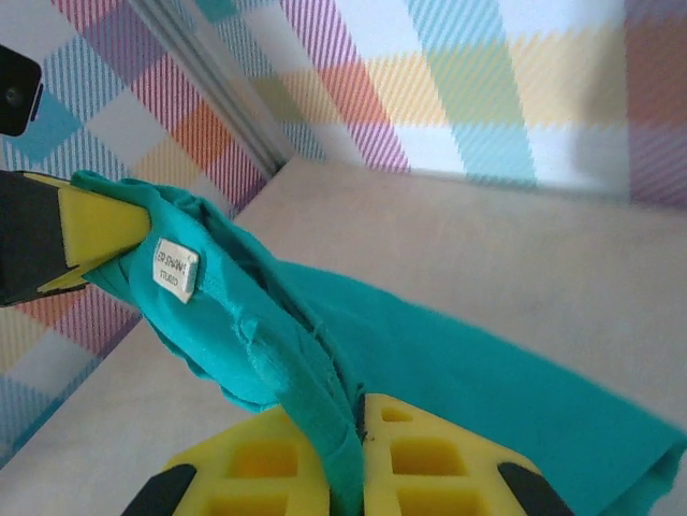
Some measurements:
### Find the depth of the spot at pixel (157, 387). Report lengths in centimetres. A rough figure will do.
It's roughly 55 centimetres from the lens.

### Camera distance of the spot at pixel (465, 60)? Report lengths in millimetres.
Roughly 394 millimetres from the viewpoint.

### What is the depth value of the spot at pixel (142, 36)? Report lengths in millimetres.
Around 640 millimetres.

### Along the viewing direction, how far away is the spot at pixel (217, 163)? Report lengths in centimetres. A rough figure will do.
Around 77 centimetres.

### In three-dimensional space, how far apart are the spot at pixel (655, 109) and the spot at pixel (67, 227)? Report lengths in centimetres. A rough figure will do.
They're about 40 centimetres apart.

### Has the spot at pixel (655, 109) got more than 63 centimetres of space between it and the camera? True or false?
False.

